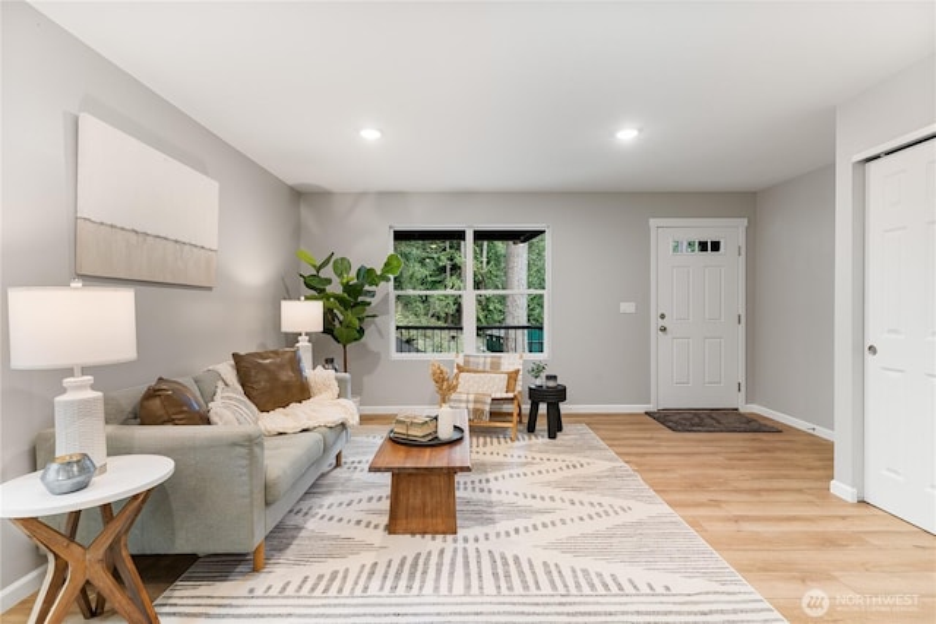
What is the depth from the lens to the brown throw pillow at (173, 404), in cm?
210.0
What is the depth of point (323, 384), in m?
3.38
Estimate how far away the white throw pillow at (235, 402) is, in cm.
252.5
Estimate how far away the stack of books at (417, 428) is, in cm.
262.9
